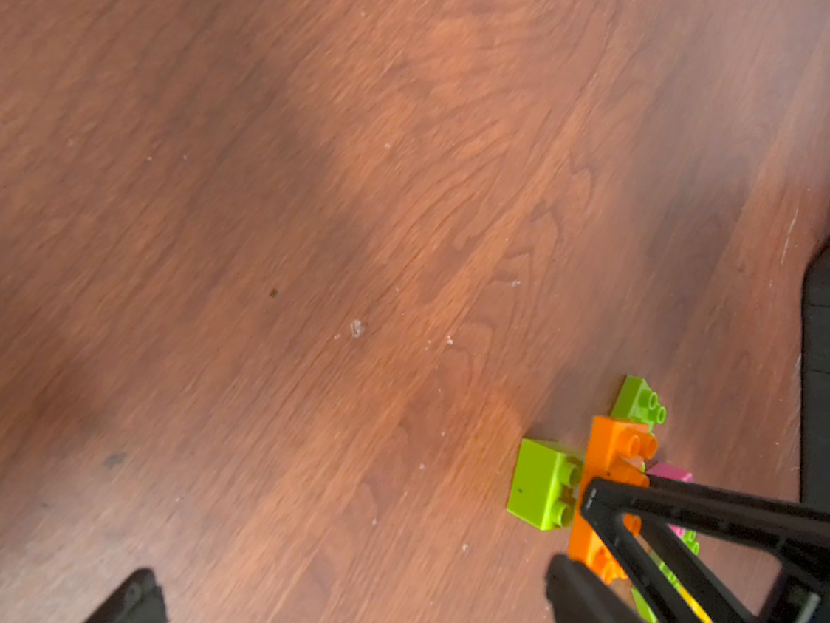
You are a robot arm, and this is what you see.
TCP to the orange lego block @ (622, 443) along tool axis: 0.105 metres
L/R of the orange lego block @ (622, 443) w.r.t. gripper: right
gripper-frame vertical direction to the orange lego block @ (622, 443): down
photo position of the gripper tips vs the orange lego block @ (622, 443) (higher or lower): lower
